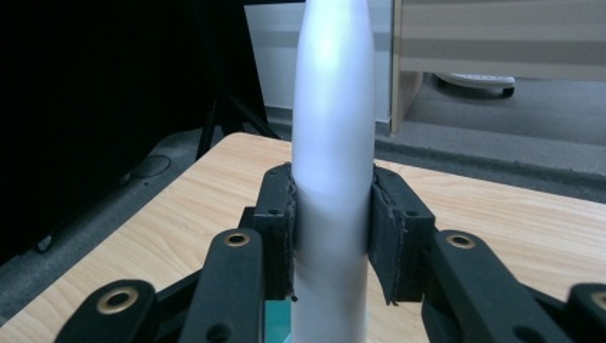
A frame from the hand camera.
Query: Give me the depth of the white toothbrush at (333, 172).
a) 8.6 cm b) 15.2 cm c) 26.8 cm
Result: a
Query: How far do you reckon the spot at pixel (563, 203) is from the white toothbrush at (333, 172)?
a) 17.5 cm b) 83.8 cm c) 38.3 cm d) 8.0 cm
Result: c
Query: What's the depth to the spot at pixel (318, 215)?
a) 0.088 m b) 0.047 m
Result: a
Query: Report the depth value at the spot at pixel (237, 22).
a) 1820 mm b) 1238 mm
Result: b
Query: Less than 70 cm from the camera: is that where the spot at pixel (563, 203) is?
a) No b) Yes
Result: b
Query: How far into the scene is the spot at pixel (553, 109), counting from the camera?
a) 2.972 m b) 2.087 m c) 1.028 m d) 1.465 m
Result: d
